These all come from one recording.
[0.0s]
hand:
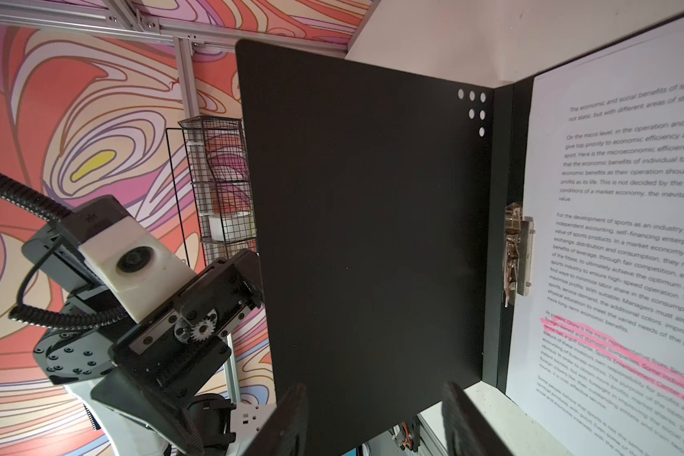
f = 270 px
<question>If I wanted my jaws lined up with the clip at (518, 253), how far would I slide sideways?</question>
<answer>right 5.8 inches</answer>
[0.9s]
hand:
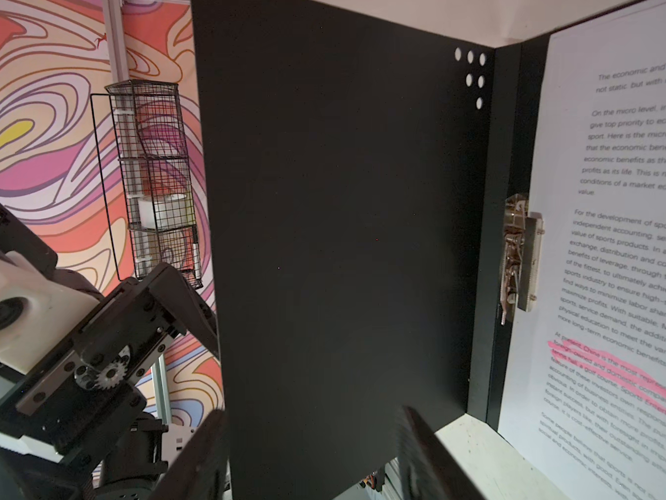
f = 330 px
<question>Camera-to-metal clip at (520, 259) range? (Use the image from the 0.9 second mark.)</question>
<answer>10.4 inches</answer>
